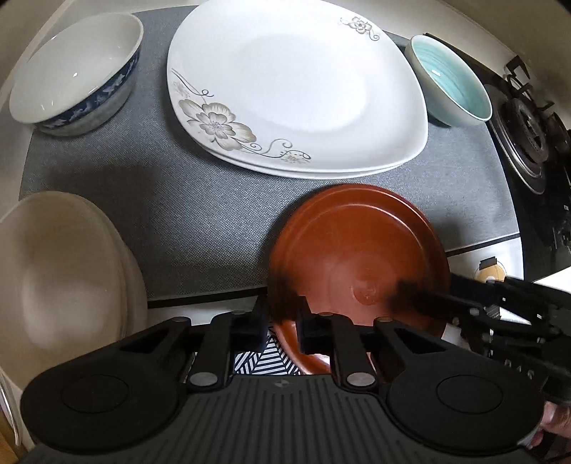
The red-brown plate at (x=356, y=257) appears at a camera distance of 173 millimeters.
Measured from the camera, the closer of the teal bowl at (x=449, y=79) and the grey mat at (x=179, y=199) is the grey mat.
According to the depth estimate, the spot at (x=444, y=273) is 176 millimeters from the camera.
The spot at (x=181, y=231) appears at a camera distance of 159 millimeters.
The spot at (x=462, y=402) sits 44 millimeters from the camera.
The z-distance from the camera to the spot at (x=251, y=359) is 147 millimeters.
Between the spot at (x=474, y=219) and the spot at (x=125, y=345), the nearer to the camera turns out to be the spot at (x=125, y=345).
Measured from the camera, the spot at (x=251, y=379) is 61 millimeters away.
